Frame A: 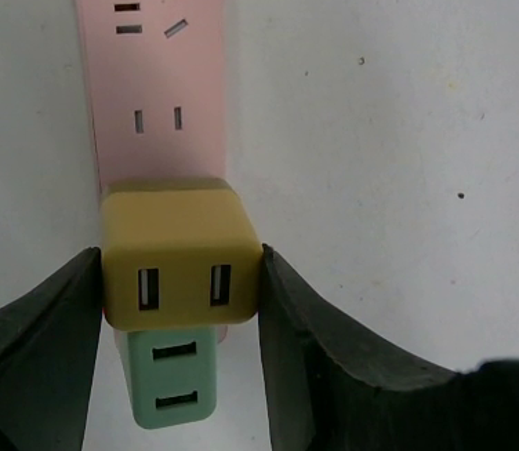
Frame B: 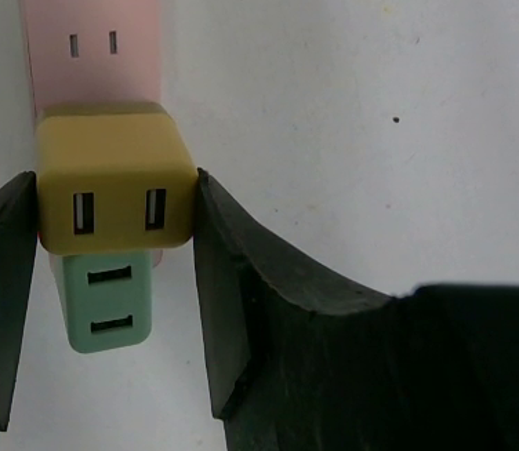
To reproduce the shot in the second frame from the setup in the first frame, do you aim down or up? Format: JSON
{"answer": "down"}

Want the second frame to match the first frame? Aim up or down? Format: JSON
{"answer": "up"}

